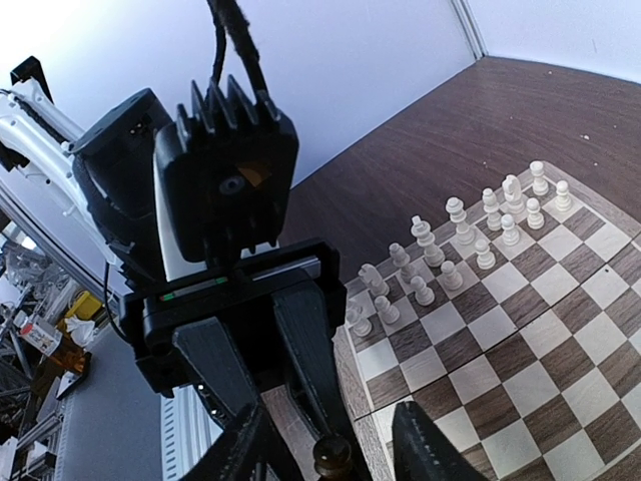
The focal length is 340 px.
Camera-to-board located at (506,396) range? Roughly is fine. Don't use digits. One hundred eighty-eight millimetres
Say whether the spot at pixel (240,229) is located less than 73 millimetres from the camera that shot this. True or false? False
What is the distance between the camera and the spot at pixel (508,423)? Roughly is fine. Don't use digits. One hundred seventy-five millimetres
